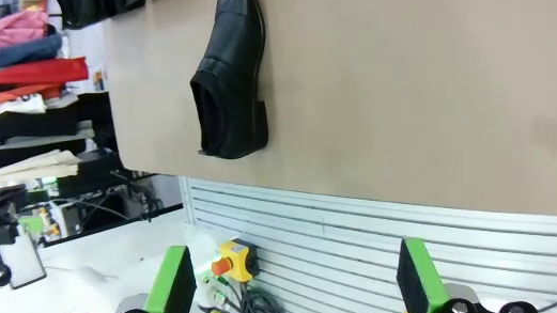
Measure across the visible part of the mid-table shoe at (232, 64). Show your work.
Physical span ≈ 8.8 cm
Opposite edges: (197, 65), (260, 64)
Span in the image = √((260 − 197)² + (65 − 64)²) = 63 px
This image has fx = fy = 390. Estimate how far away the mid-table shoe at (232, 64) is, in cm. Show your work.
Depth = focal length × physical span / span in the image = 390 × 8.8 / 63 = 54.5 cm
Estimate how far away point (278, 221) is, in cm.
80.8
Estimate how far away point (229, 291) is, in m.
0.920
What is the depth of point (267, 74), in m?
0.551
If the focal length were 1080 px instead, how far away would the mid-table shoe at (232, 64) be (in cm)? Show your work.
Depth = focal length × physical span / span in the image = 1080 × 8.8 / 63 = 150.9 cm
